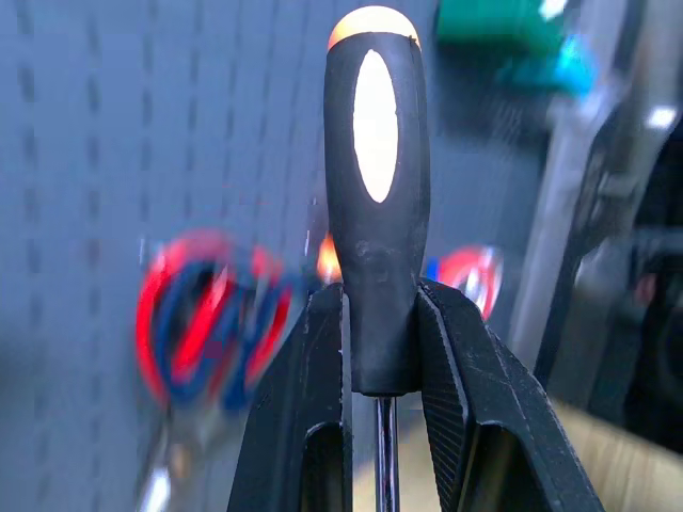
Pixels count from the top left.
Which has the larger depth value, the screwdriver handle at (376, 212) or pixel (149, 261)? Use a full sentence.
Of the screwdriver handle at (376, 212) and pixel (149, 261), the one with the larger depth is pixel (149, 261).
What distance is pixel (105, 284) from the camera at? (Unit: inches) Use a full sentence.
The distance between the lens and pixel (105, 284) is 9.0 inches.
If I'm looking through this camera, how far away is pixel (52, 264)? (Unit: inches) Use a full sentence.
In camera coordinates, pixel (52, 264) has a depth of 8.2 inches.
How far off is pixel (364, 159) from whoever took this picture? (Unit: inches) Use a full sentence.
From the lens, pixel (364, 159) is about 3.6 inches away.
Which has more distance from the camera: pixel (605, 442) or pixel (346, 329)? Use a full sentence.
Between pixel (346, 329) and pixel (605, 442), the one lying at greater depth is pixel (605, 442).
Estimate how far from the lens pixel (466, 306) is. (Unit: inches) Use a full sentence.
The distance between the lens and pixel (466, 306) is 3.4 inches.
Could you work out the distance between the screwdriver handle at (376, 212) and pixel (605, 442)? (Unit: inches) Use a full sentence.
From the screwdriver handle at (376, 212) to pixel (605, 442) it is 24.6 inches.
